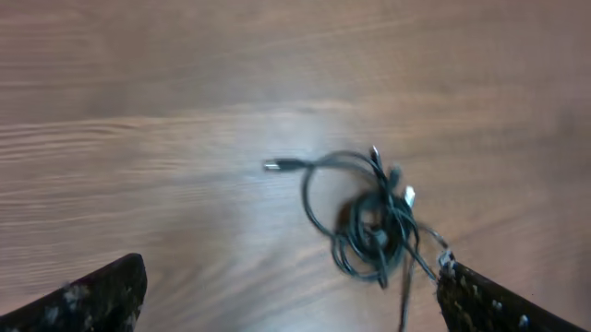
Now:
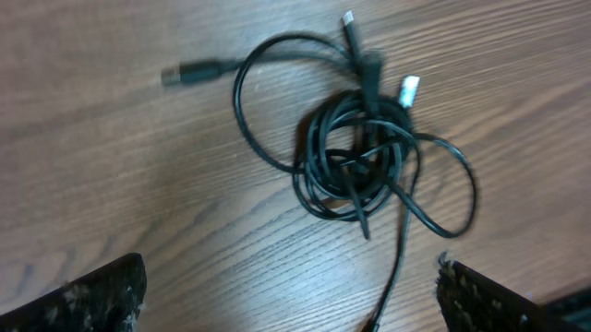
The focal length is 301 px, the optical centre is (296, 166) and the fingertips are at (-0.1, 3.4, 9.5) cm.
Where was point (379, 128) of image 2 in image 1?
[393, 213]
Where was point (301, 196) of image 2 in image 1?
[335, 257]
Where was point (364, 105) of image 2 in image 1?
[385, 198]
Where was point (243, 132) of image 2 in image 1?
[305, 207]
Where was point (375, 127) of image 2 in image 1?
[391, 212]
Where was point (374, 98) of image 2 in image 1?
[391, 195]
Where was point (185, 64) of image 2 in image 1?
[278, 159]
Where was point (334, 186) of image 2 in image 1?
[363, 248]
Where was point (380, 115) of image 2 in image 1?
[394, 206]
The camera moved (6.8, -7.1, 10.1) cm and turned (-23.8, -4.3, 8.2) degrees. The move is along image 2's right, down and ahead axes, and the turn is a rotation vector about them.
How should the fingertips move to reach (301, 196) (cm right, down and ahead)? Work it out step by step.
Same point in image 1: (335, 257)
Lens distortion: small
With the camera's turn undone = (335, 257) rotated by (23.8, 4.3, -8.2) degrees = (360, 122)
Shift in y = 122 − 196 = -74 px
Pixels from centre = 122 − 166 = -44 px
Depth = (focal length × move down − pixels from centre × move ahead) / shift = (301 × (-7.1) − (-44) × 10.1) / (-74) = (-2137.1 − (-444.4)) / (-74) = -1692.7 / (-74) = 22.9 cm
Right of the camera = (x − centre x) × depth / focal length = (301 − 296) × 22.9 / 301 = 0.4 cm
Down from the camera = (y − centre y) × depth / focal length = (196 − 166) × 22.9 / 301 = 2.3 cm
Offset = (right, down, depth) − fingertips = (0.4, 2.3, 22.9) − (-0.1, 3.4, 9.5) = (0.5, -1.1, 13.4) cm
If I closed now, would that point be between the fingertips? no
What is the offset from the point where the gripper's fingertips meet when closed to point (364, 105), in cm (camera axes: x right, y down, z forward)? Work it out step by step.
Same point in image 1: (385, 198)
Lens distortion: small
With the camera's turn undone = (385, 198) rotated by (23.8, 4.3, -8.2) degrees = (410, 53)
Shift in y = 53 − 105 = -52 px
Pixels from centre = 53 − 166 = -113 px
Depth = (focal length × move down − pixels from centre × move ahead) / shift = (301 × (-7.1) − (-113) × 10.1) / (-52) = (-2137.1 − (-1141.3)) / (-52) = -995.8 / (-52) = 19.1 cm
Right of the camera = (x − centre x) × depth / focal length = (364 − 296) × 19.1 / 301 = 4.3 cm
Down from the camera = (y − centre y) × depth / focal length = (105 − 166) × 19.1 / 301 = -3.9 cm
Offset = (right, down, depth) − fingertips = (4.3, -3.9, 19.1) − (-0.1, 3.4, 9.5) = (4.4, -7.3, 9.6) cm
If I closed now, would that point be between the fingertips? no
